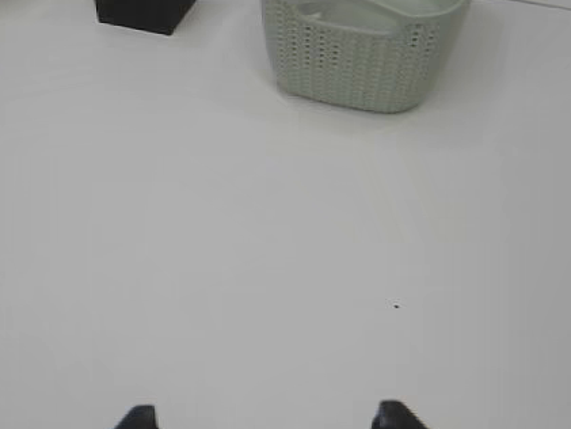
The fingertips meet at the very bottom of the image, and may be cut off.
Would the basket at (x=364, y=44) remain out ahead of the end effector after it moves 50 cm forward?
(A) Yes (B) No
(B) No

Looking down from my wrist, is the basket off to my left?
(A) No (B) Yes
(A) No

In camera terms, does the TCP go up or down to point at the basket?
(A) down (B) up
(B) up

